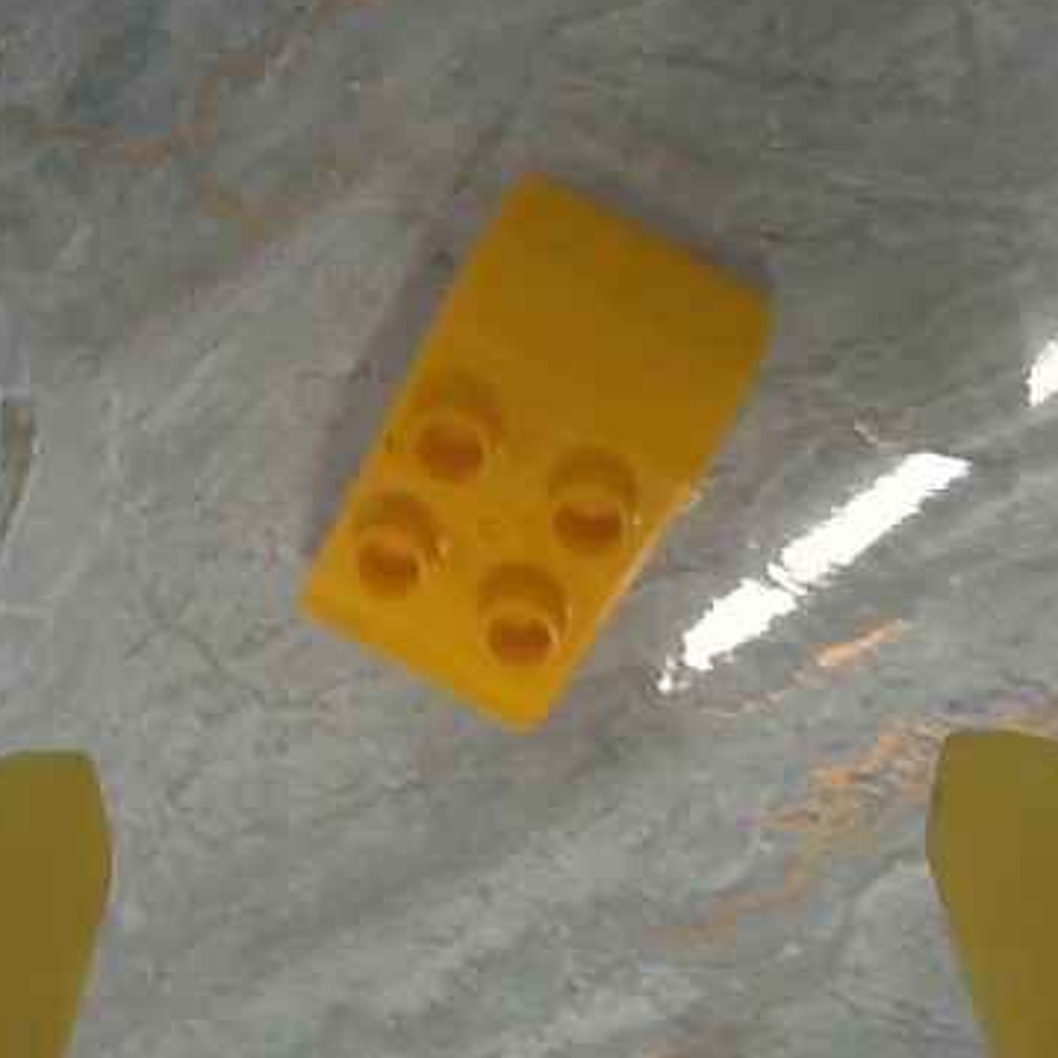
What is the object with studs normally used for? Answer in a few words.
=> building toy structures
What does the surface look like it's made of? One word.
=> marble
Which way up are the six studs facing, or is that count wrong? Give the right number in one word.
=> four
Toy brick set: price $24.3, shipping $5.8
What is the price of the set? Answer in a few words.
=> $24.3
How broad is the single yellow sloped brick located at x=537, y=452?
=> About 1.2 inches
